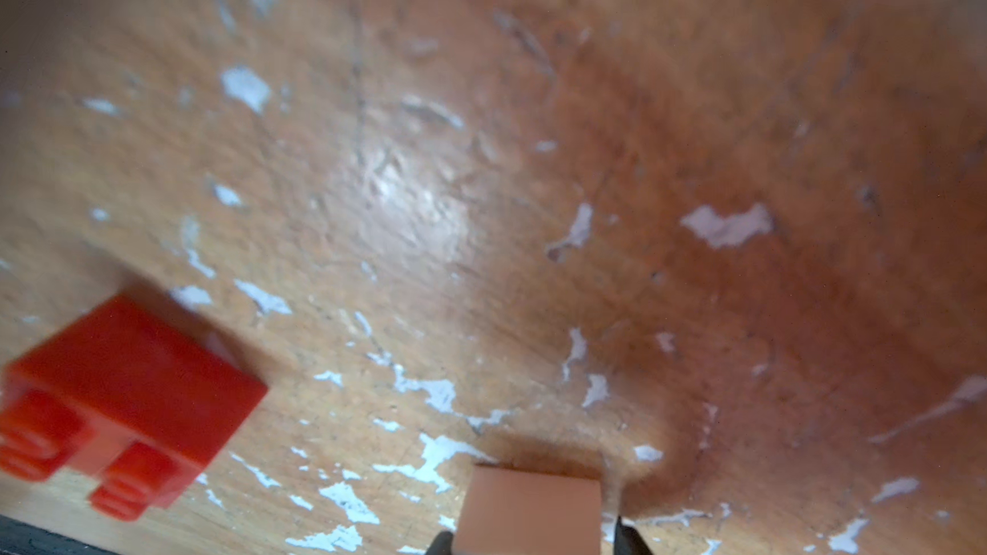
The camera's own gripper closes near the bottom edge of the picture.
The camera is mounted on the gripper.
Question: From the wrist camera's point of view, how high or low is the white brick @ (x=529, y=513) relative to the gripper's aim, in cm?
Answer: 1.6 up

Question: For alignment with the red brick @ (x=129, y=390), would you move the gripper left or right?
Answer: left

Question: wrist view, fingers at the red brick @ (x=129, y=390), up or down?
Answer: up

